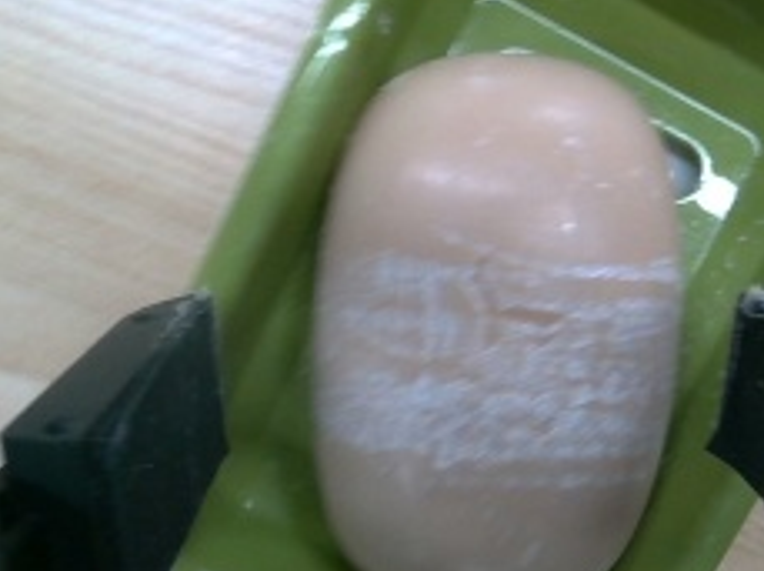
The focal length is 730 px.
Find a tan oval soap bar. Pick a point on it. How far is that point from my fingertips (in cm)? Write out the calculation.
Where the fingertips would meet: at (489, 359), depth ≈ 11.2 cm
Tan oval soap bar: at (498, 275), depth ≈ 9.8 cm
Ahead = object depth − fingertip depth = 9.8 − 11.2 = -1.4 cm
Right of the fingertips ≈ 0.0 cm
Down from the fingertips ≈ -1.2 cm
Straight-line distance = √(ahead² + right² + down²) = √((-1.4)² + 0.0² + (-1.2)²) = 1.8 cm
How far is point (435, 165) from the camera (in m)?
0.099
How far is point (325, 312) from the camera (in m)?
0.112
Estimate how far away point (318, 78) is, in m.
0.102
